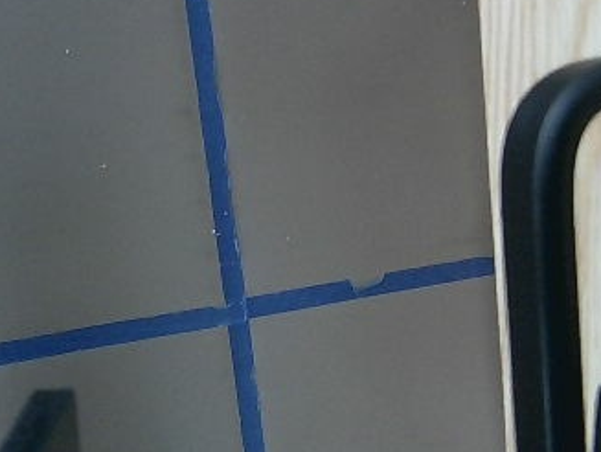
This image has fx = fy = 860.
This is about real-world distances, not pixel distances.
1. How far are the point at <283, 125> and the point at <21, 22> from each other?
about 119 mm
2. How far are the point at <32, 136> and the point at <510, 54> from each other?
about 200 mm
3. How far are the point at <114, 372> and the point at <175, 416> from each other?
about 35 mm
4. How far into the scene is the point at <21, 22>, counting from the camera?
about 348 mm
